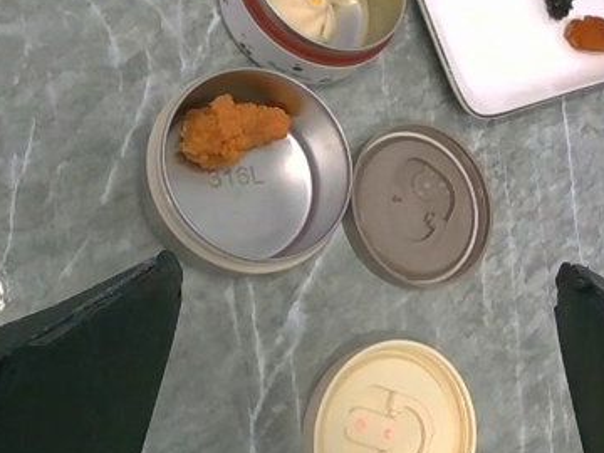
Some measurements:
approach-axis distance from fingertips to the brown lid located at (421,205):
21 cm
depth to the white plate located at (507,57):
54 cm
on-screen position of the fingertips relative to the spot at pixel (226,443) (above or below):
above
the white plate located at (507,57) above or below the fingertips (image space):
above
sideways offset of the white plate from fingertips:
right by 10 cm
